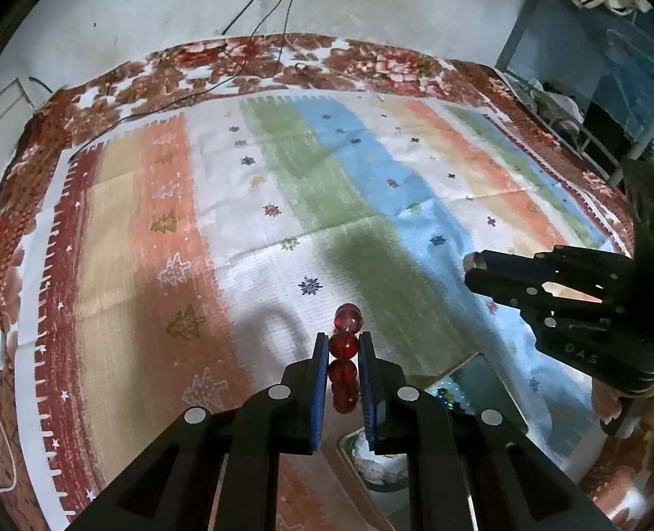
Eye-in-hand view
camera depth of the surface at (278, 224) (m): 0.318
camera depth of the surface at (354, 193) (m): 0.372
camera depth of the surface at (537, 240) (m): 0.401
camera depth of the surface at (427, 153) (m): 0.478
camera depth of the surface at (322, 275) (m): 0.288
